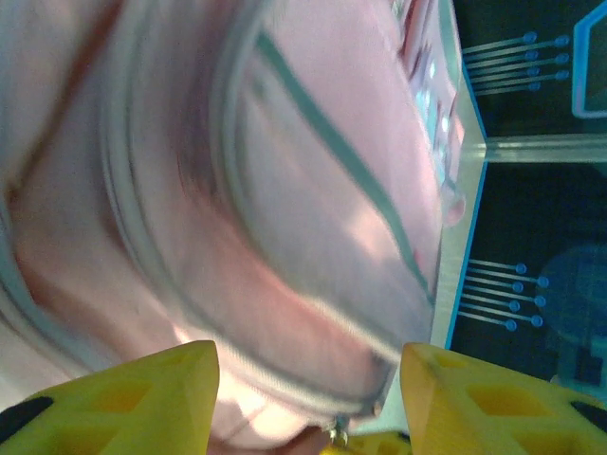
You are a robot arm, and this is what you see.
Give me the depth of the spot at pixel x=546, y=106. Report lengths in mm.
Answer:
668 millimeters
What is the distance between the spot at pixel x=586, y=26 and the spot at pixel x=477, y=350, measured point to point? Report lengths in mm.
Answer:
553 millimeters
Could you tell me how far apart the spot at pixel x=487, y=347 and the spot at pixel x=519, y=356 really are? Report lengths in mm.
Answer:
53 millimeters
